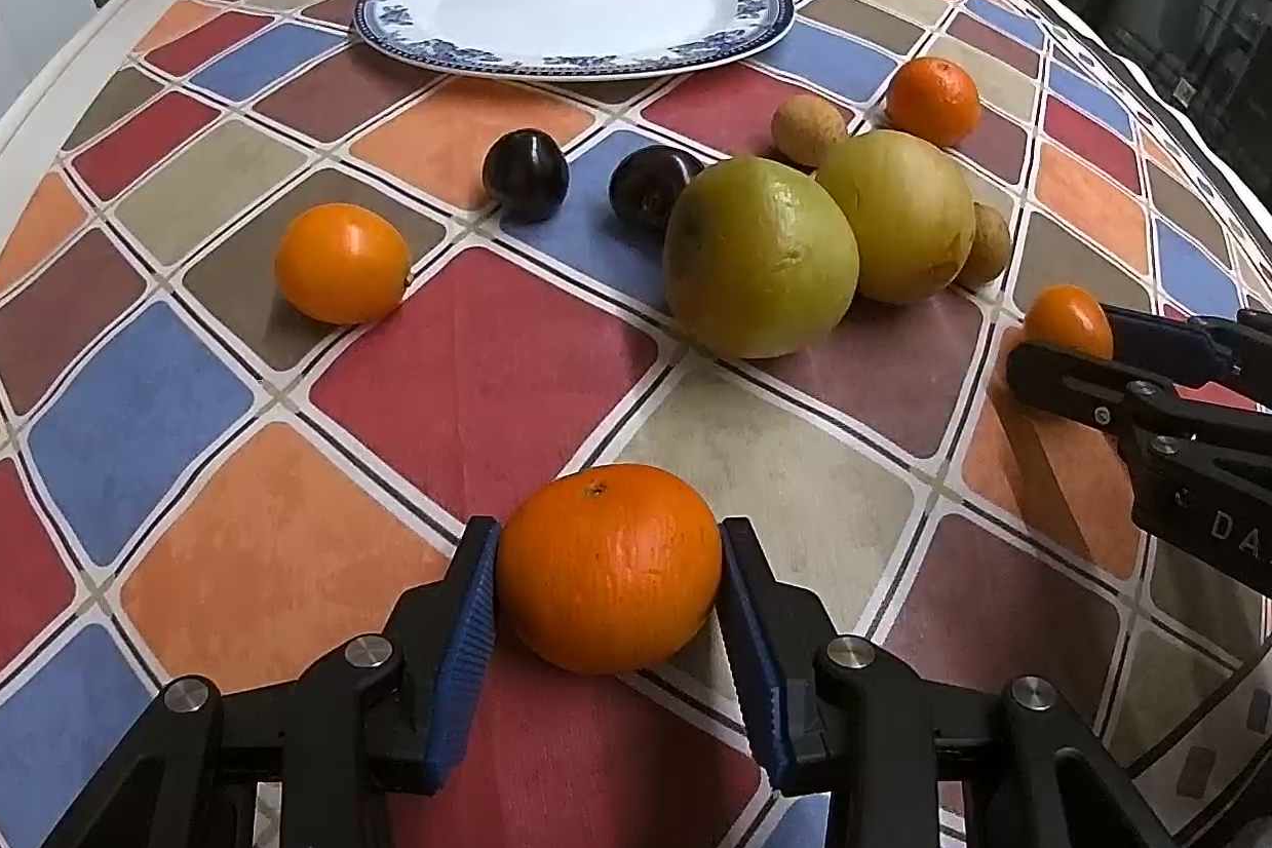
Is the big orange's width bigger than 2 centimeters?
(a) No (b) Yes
(b) Yes
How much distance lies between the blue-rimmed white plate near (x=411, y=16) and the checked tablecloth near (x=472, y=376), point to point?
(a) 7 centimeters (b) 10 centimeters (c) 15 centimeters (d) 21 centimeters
(d) 21 centimeters
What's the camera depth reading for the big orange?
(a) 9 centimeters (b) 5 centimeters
(a) 9 centimeters
